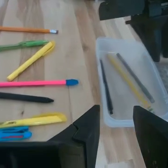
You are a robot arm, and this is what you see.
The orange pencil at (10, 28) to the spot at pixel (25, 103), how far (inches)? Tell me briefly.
Roughly 7.9 inches in a straight line.

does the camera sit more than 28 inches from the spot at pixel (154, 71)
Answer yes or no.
No

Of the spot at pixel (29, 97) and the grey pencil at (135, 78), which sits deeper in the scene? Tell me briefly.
The grey pencil at (135, 78), I'd say.

